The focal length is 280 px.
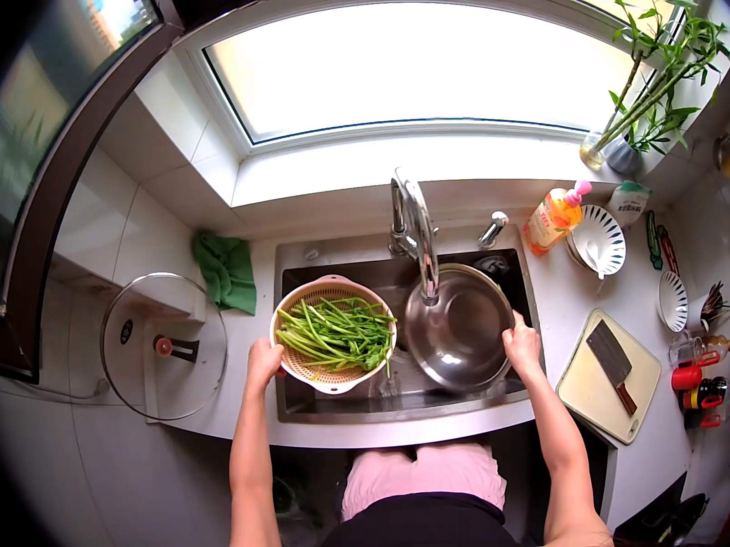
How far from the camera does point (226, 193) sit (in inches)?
23.68

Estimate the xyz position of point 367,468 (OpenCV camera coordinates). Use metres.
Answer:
(-0.003, 0.410, 0.487)

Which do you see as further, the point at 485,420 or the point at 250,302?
the point at 250,302

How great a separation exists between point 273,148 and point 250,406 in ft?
1.894

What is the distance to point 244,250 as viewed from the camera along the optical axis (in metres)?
0.733

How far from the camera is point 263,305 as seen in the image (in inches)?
26.73

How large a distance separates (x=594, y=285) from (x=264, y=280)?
2.932ft

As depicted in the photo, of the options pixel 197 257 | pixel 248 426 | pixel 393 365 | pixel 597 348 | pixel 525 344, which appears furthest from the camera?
pixel 393 365

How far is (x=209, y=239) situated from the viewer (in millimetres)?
679

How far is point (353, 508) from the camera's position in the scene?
0.365m

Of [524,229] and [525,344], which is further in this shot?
[524,229]

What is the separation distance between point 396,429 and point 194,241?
0.686 meters

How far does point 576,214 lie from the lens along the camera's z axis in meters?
0.491

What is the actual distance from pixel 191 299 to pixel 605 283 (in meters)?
1.121

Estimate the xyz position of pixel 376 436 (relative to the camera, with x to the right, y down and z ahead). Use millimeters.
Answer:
(20, 364, 553)

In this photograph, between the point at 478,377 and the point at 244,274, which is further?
the point at 244,274

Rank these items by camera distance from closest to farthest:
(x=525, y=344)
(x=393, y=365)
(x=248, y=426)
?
(x=248, y=426)
(x=525, y=344)
(x=393, y=365)

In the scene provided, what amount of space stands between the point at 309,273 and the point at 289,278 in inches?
2.36

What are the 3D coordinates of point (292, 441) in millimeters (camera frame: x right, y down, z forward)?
(-183, 408, 581)

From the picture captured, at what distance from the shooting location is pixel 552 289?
23.75 inches

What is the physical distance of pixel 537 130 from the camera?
1.877 ft

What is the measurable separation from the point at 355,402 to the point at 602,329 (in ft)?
2.398

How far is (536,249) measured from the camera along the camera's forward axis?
615mm
